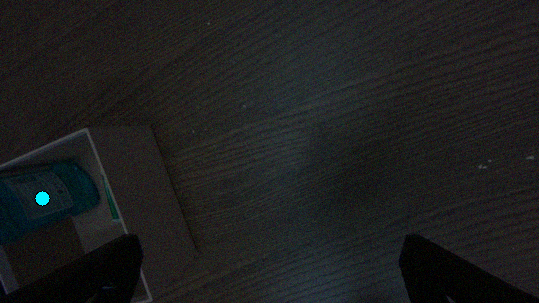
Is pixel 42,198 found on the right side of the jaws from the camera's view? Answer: no
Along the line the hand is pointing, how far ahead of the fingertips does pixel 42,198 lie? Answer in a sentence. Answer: Pixel 42,198 is 7.7 inches ahead.
